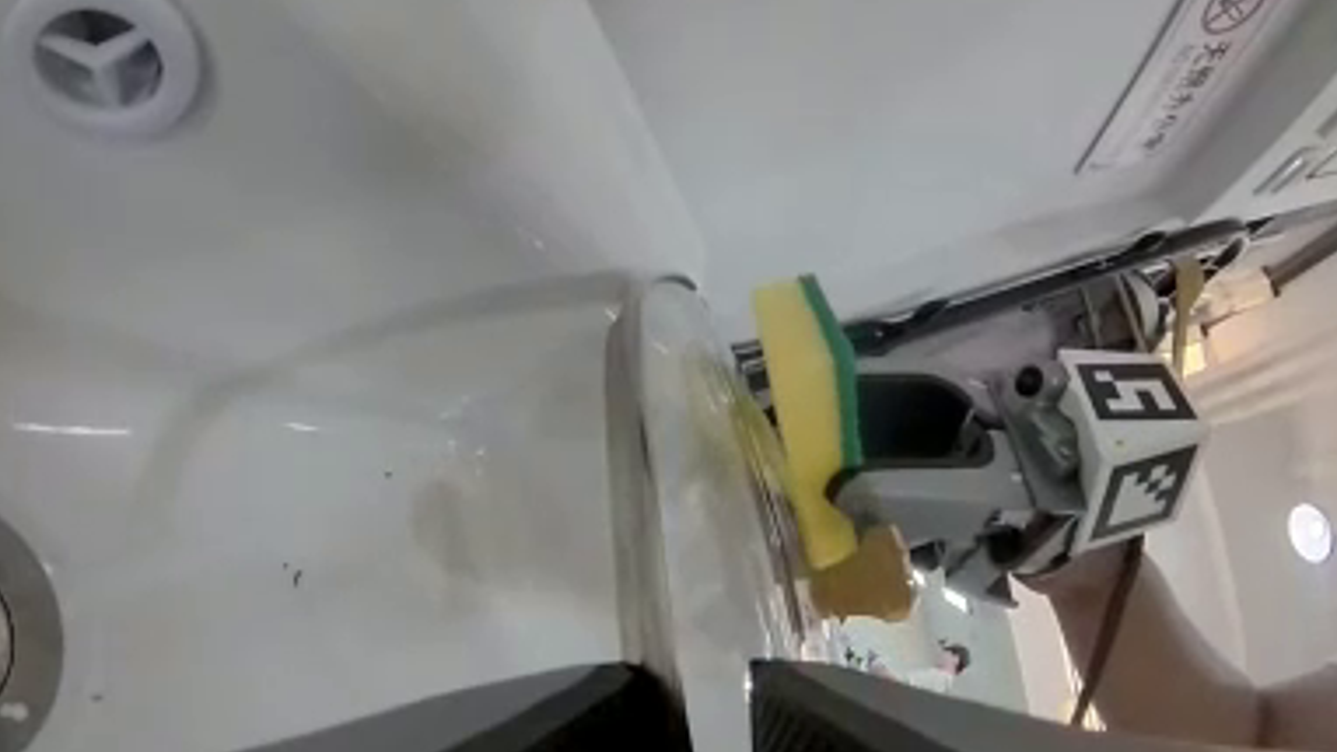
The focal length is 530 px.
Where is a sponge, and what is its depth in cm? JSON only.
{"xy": [806, 348], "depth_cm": 20.6}
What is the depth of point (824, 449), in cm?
22.3
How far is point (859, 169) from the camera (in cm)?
34.8
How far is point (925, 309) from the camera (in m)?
0.571
